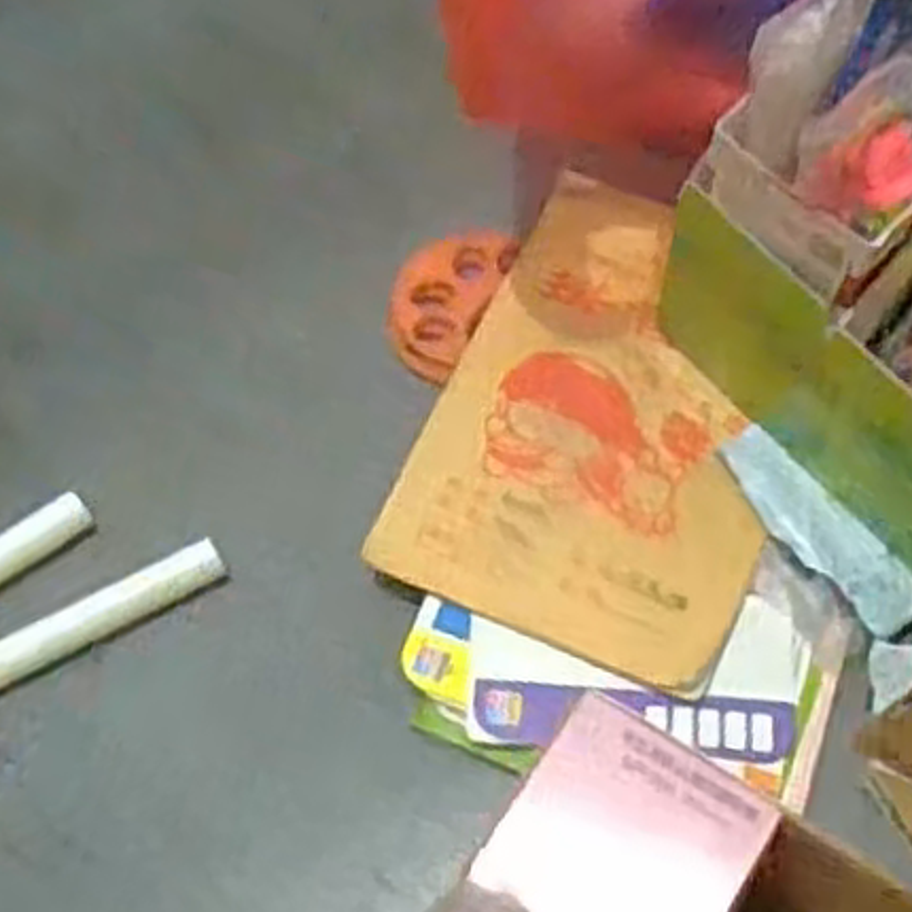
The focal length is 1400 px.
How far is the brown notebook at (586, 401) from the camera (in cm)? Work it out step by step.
Endpoints: (669, 206), (467, 610)
Physical span ≈ 17.0 cm
Span in the image = √((669 − 467)² + (610 − 206)²) = 452 px
Distance = focal length × physical span / span in the image = 1400 × 17.0 / 452 = 52.7 cm
